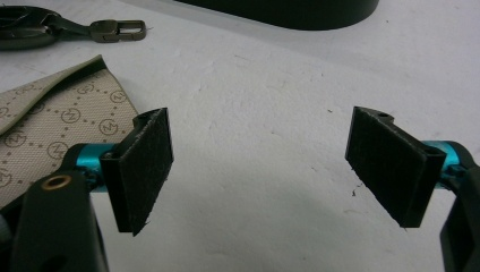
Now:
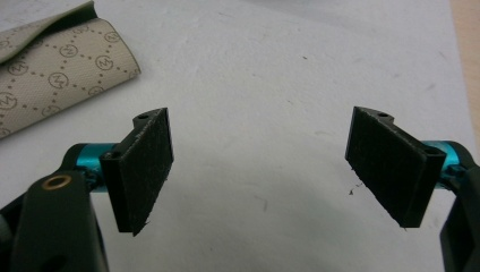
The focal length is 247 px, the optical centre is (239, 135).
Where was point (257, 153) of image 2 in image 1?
[276, 238]
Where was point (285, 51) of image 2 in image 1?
[308, 102]
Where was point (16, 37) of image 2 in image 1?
[16, 104]
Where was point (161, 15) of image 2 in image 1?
[173, 58]
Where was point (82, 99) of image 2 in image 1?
hidden
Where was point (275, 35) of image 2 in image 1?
[296, 82]
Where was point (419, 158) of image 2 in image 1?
on the gripper
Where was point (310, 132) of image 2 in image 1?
[339, 209]
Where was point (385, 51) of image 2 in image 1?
[422, 102]
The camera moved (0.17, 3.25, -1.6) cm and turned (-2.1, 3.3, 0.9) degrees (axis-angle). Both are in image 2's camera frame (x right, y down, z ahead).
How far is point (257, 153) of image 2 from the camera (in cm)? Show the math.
Match in image 1: (276, 238)
Lens distortion: small
Corrected for the turn = (276, 238) rotated by (2.1, -3.3, -0.9) degrees = (263, 226)
Disparity in y = 226 − 153 = 73 px
Pixels from centre = 226 − 135 = 91 px
Depth = (focal length × move down − pixels from centre × move ahead) ÷ disparity = (247 × 3.25 − 91 × (-1.6)) ÷ 73 = (802.75 − (-145.6)) ÷ 73 = 948.35 ÷ 73 = 13.0 cm
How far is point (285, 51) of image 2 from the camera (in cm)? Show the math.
Match in image 1: (308, 102)
Lens distortion: small
Corrected for the turn = (308, 102) rotated by (2.1, -3.3, -0.9) degrees = (293, 92)
Disparity in y = 92 − 51 = 41 px
Pixels from centre = 92 − 135 = -43 px
Depth = (focal length × move down − pixels from centre × move ahead) ÷ disparity = (247 × 3.25 − (-43) × (-1.6)) ÷ 41 = (802.75 − 68.8) ÷ 41 = 733.95 ÷ 41 = 17.9 cm
